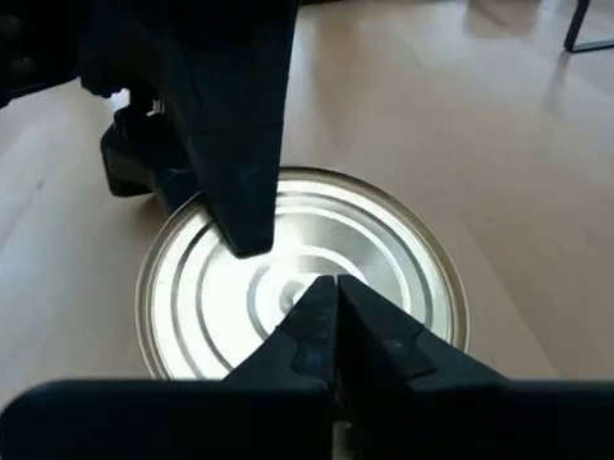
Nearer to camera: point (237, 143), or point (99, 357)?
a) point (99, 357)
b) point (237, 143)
b)
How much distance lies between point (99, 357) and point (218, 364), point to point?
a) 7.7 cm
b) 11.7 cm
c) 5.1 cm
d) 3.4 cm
a)
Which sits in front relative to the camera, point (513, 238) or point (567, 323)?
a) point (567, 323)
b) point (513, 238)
a)
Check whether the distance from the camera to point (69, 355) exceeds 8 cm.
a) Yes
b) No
a)
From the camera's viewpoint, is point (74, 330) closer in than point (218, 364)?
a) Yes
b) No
b)
